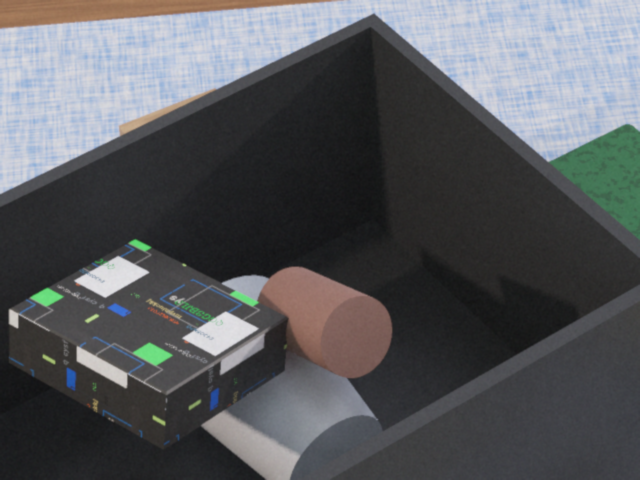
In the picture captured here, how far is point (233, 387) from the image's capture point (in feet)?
3.06

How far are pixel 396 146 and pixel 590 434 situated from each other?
0.586 feet

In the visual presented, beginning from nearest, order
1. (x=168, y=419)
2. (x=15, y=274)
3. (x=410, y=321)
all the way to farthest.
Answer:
(x=168, y=419) < (x=15, y=274) < (x=410, y=321)

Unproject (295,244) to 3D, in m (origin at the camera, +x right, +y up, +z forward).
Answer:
(-0.011, -0.002, 1.095)

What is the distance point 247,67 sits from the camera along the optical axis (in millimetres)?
1203

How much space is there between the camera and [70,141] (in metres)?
1.17

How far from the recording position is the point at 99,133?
3.840ft

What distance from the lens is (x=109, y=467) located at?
1.02 meters

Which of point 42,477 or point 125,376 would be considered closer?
point 125,376

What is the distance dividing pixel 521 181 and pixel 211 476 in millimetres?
181

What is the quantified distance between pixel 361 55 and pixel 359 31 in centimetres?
1.4

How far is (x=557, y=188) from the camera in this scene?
964mm

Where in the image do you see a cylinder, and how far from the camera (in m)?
[329,321], 0.928 m

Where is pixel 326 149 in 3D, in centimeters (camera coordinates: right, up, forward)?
(0.3, 4.0, 106.8)

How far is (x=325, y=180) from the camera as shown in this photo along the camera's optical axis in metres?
1.08

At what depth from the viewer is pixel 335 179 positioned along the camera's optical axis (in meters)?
1.08

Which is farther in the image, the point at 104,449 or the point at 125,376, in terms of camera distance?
the point at 104,449

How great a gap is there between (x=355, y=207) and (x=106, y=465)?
0.18 meters
